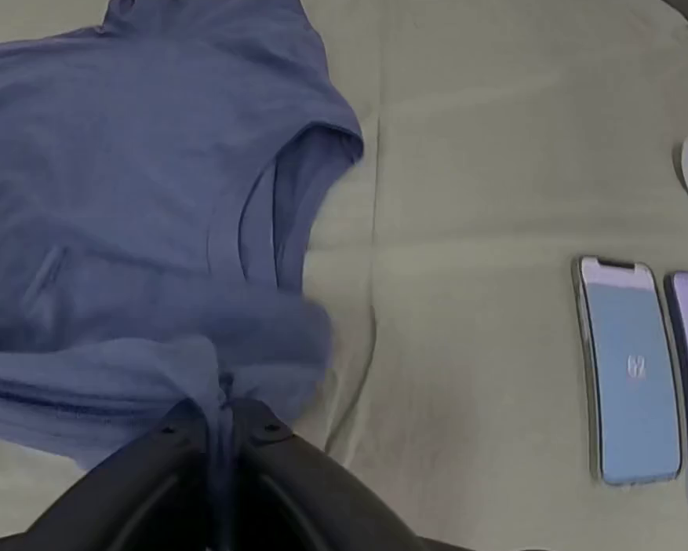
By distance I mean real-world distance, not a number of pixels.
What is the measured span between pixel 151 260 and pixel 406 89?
0.816 ft

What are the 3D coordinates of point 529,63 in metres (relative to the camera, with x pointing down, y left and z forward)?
(-0.197, -0.194, 0.392)

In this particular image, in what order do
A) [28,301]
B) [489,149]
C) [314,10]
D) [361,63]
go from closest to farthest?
[28,301], [489,149], [361,63], [314,10]

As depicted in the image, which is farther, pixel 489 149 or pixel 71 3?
pixel 71 3

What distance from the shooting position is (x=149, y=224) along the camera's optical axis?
0.814 feet

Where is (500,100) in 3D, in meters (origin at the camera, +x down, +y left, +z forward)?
(-0.142, -0.142, 0.356)

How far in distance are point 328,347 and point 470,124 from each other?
0.708ft

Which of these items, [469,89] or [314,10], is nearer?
[469,89]

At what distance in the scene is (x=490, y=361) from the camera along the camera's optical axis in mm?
240

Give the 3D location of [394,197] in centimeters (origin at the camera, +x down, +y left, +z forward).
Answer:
(-5.0, -3.4, 29.1)

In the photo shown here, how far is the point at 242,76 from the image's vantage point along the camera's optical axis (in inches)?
12.68

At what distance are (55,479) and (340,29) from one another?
1.438 feet

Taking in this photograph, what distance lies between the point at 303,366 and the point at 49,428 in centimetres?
12.1

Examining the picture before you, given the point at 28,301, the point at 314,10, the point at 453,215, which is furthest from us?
the point at 314,10

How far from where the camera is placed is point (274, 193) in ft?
0.90

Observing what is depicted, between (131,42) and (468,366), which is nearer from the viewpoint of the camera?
(468,366)

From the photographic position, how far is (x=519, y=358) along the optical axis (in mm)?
242

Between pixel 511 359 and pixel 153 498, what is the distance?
21.4 cm

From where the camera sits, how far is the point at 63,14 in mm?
407

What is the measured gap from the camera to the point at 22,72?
311 millimetres

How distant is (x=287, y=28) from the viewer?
0.35m

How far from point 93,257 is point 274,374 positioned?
13.0 cm

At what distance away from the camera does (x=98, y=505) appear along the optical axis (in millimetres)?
62
